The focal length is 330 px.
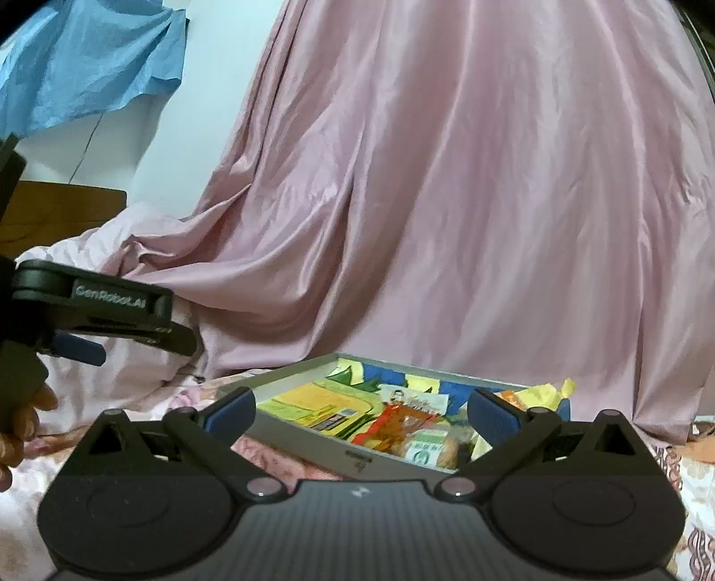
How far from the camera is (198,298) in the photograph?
17.69 inches

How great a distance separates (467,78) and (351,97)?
0.794 ft

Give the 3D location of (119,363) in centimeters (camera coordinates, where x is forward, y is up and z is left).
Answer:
(35.7, -7.2, 32.9)

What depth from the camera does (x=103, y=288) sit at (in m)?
0.118

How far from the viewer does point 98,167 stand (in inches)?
36.82

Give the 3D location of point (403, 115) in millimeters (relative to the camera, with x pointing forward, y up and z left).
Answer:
(490, 331, -71)

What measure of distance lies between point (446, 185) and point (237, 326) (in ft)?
1.439

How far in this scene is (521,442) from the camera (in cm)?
6.8

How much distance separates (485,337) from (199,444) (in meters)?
0.496

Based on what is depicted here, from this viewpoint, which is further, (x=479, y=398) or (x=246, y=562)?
(x=479, y=398)

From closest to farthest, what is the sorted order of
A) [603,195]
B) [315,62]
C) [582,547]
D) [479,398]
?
[582,547] < [479,398] < [603,195] < [315,62]

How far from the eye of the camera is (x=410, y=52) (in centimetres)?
46.0

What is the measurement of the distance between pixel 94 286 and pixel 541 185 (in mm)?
537

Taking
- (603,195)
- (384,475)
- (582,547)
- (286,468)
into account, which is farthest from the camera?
(603,195)

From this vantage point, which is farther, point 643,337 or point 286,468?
point 643,337

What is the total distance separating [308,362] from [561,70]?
2.086ft

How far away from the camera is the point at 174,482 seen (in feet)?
0.157

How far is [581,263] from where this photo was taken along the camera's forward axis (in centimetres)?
43.5

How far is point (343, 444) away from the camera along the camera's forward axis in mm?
236

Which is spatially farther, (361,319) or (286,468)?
(361,319)

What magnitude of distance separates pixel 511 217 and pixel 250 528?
0.519m

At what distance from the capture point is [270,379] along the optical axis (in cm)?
39.6

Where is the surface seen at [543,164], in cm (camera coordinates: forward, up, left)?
(42.0, 22.5, -28.0)
